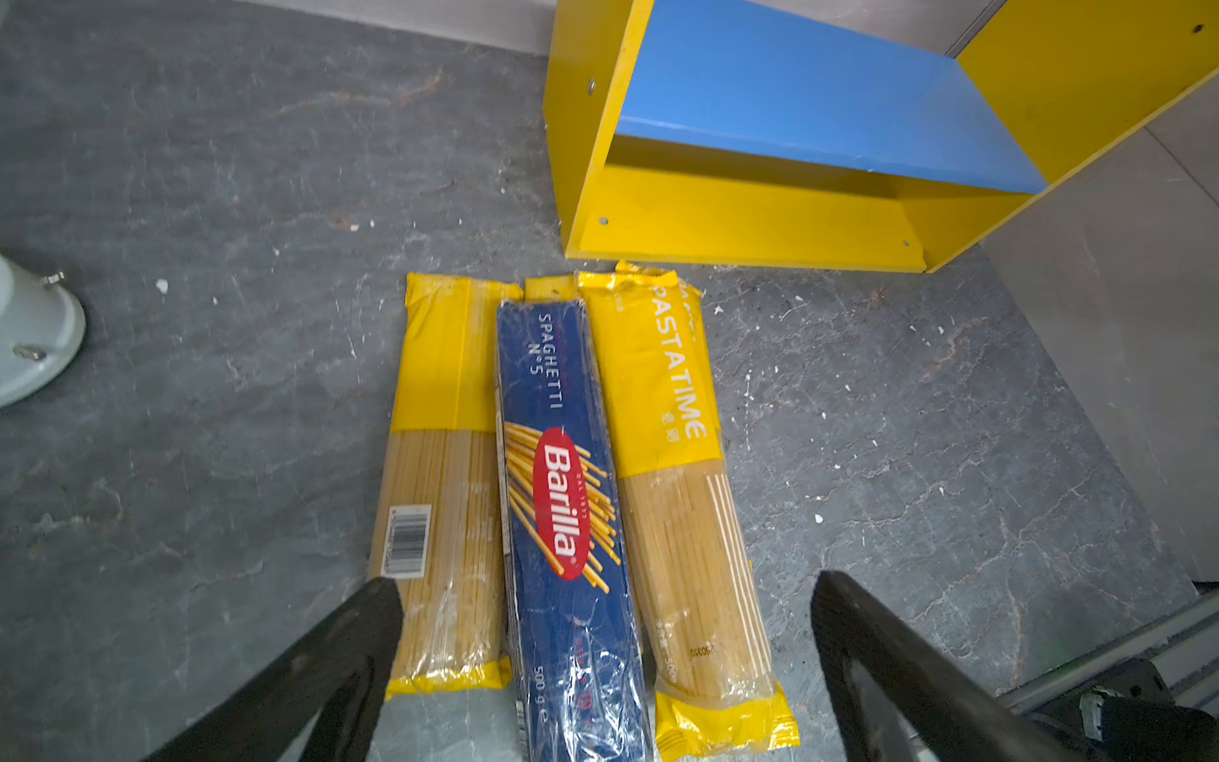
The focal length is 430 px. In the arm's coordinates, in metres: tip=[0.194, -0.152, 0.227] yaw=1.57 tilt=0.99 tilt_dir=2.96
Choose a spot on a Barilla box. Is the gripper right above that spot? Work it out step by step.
Barilla box: at (561, 502)
Spot straight below the gripper: (522, 609)
Gap right in the picture ≈ 0.018 m
Gap up in the picture ≈ 0.053 m
Picture right, in the arm's axes = (cos(yaw), sin(yaw)) = (cos(1.57), sin(1.57)) = (0.001, 1.000)
Picture up, in the arm's axes = (-sin(yaw), cos(yaw)) = (-1.000, 0.001)
Move = gap right · picture right + gap up · picture up = 0.018 · (0.001, 1.000) + 0.053 · (-1.000, 0.001) = (-0.053, 0.018) m
Goal = tip + move = (0.194, -0.152) + (-0.053, 0.018) = (0.141, -0.134) m
Length of the move = √((-0.053)² + 0.018²) = 0.056 m
Lined up (within 0.02 m)? 0.056 ≥ 0.02, so no
